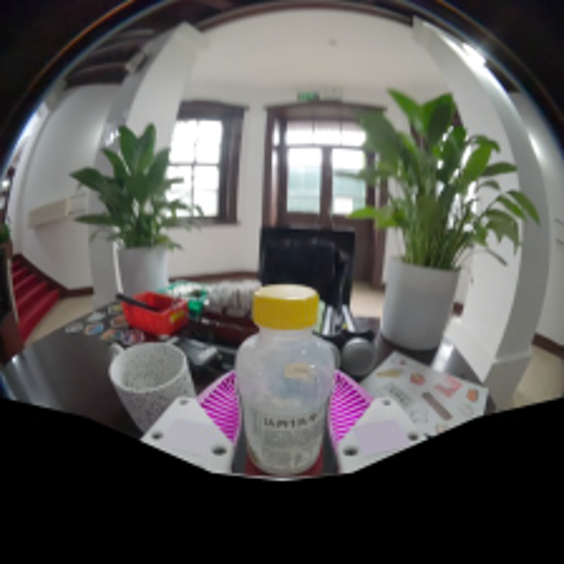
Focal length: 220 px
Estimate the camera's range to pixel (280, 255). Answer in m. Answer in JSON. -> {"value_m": 0.88}
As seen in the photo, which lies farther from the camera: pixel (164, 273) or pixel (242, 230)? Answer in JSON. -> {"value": "pixel (242, 230)"}
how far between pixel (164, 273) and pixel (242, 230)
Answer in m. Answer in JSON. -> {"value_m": 2.93}
